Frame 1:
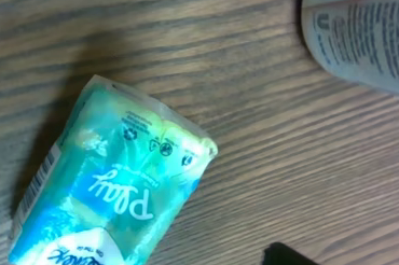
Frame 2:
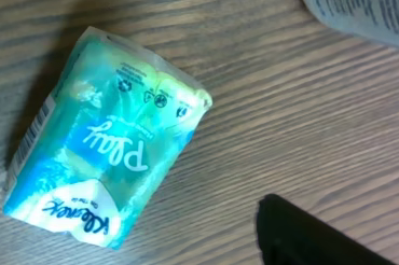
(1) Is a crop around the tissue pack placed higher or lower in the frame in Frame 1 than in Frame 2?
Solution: Lower.
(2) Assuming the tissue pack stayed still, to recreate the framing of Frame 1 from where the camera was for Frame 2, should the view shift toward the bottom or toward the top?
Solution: Toward the top.
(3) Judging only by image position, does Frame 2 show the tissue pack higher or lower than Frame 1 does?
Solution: Higher.
